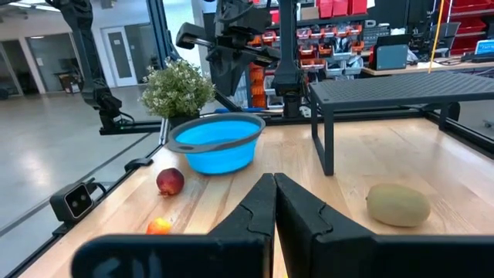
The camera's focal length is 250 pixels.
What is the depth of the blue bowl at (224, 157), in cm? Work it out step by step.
Actual span ≈ 14.9 cm
Edge pixels: (175, 151), (257, 138)
Apparent span = √((257 - 175)² + (151 - 138)²) = 83 px
Distance from the camera = focal length × actual span / apparent span = 250 × 14.9 / 83 = 44.9 cm
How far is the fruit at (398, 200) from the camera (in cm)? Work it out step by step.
Actual span ≈ 5.0 cm
Edge pixels: (393, 224), (402, 186)
Apparent span = √((402 - 393)² + (224 - 186)²) = 39 px
Distance from the camera = focal length × actual span / apparent span = 250 × 5.0 / 39 = 32.1 cm
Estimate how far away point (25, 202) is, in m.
2.10
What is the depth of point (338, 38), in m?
2.21
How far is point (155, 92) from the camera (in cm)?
59.3
